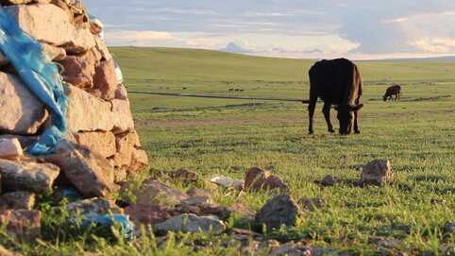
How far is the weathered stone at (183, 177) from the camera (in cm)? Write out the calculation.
Endpoints: (170, 171), (198, 180)
Physical span ≈ 37.0 cm
Span in the image = √((198 − 170)² + (180 − 171)²) = 29 px
Focal length ≈ 1340 px
Distance from the camera = focal length × physical span ÷ span in the image = 1340 × 37.0 ÷ 29 = 1709.7 cm
